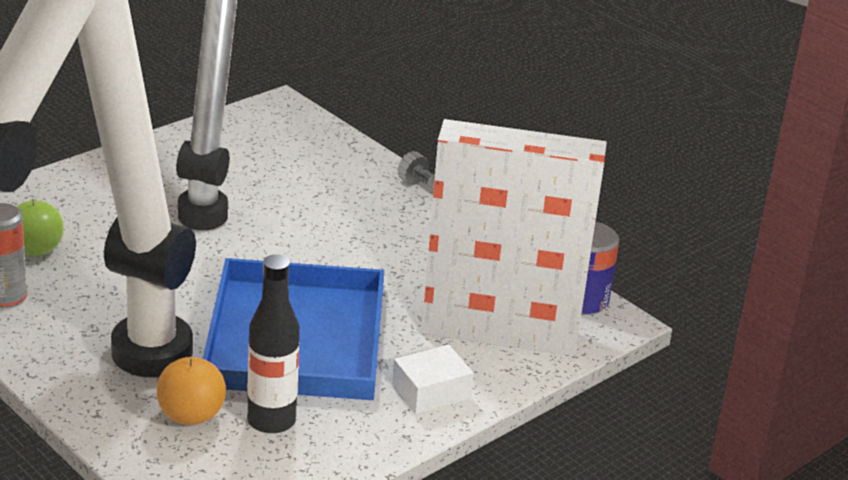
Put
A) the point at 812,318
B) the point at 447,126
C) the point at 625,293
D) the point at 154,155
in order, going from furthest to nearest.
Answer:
1. the point at 625,293
2. the point at 812,318
3. the point at 447,126
4. the point at 154,155

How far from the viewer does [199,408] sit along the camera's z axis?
201.0 centimetres

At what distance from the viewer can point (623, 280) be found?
382.6 centimetres

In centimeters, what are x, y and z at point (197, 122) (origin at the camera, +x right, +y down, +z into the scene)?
(-31.5, -16.4, 235.4)

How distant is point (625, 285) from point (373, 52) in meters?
1.231

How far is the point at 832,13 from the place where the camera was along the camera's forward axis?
2.719m

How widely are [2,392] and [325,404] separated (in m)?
0.402

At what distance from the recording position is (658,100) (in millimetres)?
4572

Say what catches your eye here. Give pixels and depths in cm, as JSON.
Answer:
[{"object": "box", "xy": [432, 379], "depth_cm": 209.2}, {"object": "tray", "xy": [325, 320], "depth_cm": 224.6}]

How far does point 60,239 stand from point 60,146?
6.158ft

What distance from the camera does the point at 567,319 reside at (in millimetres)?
2194

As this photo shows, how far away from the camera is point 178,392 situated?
2.005m

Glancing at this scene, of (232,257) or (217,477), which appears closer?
(217,477)

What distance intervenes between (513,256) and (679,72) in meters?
2.681

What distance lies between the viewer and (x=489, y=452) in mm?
3288

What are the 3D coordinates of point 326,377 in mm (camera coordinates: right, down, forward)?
(-121, 171, 2098)

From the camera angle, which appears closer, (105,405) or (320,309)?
(105,405)

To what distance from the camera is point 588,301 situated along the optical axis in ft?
7.506
